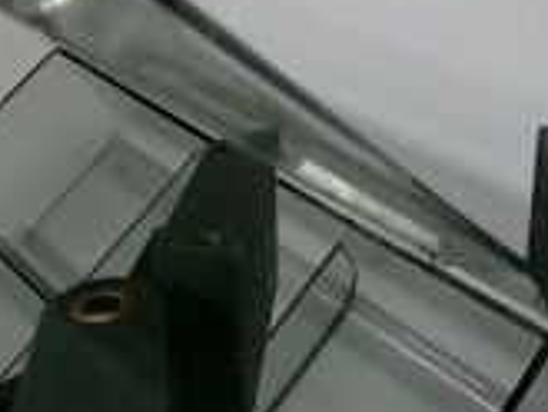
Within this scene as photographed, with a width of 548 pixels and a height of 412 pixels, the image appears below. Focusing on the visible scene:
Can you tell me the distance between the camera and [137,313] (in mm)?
70

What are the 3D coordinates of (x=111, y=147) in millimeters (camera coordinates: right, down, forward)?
(-59, -22, 271)

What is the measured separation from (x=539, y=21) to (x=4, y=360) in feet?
0.67

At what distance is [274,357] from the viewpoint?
0.19 m

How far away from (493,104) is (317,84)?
6.3 centimetres

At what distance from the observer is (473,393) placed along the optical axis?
0.18 meters

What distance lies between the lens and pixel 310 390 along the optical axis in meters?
0.20

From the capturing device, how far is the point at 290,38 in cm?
26.7

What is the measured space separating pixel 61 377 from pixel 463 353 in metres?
0.14

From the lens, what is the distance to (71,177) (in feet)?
0.88

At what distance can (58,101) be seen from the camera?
24.7 centimetres

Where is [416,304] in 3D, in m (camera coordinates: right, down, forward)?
(0.039, 0.026, 0.197)

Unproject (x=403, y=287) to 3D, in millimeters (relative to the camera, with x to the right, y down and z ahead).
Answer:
(36, 22, 200)

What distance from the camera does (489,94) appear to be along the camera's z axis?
0.22 metres

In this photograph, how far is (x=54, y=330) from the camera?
0.07m
